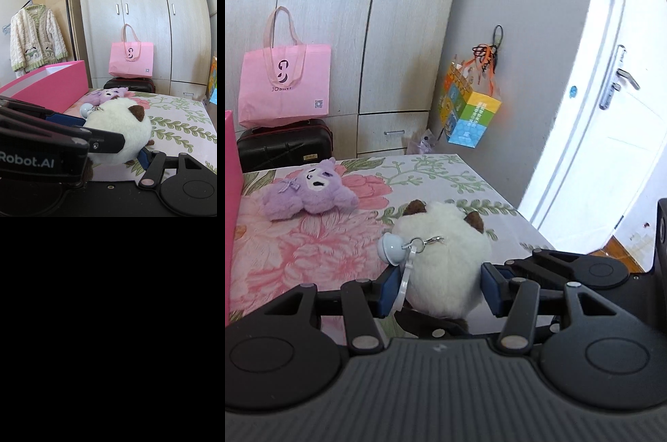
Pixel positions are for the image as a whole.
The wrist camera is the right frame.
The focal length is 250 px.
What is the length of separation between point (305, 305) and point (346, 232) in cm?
20.1

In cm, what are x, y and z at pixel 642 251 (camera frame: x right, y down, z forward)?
(118.6, 20.0, 118.3)

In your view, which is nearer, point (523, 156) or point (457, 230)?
point (457, 230)

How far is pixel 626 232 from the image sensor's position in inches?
50.78

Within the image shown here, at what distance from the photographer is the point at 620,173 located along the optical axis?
0.883 meters

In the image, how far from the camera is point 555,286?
0.489ft

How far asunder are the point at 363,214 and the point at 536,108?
0.568 m

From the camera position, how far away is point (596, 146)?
0.707 meters

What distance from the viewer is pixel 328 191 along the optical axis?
0.850 ft

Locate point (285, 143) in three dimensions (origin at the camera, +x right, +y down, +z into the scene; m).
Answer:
(-0.493, -0.234, 0.643)

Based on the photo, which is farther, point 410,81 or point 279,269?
point 410,81

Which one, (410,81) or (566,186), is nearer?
(566,186)

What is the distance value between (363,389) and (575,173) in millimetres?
862

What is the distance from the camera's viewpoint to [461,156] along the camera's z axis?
0.967 metres

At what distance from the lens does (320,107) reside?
68.0cm

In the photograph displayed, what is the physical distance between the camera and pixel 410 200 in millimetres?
332

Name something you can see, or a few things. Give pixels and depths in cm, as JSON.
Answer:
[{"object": "round white plush toy", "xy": [449, 258], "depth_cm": 14.8}, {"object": "purple plush toy", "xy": [310, 194], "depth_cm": 24.9}, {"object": "white door", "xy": [622, 119], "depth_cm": 66.6}, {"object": "pale blue bell charm", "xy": [390, 250], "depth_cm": 14.9}, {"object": "floral bedsheet", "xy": [317, 245], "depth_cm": 23.9}, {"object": "colourful bag", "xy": [469, 112], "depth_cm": 71.5}]

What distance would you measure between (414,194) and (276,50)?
2.403ft
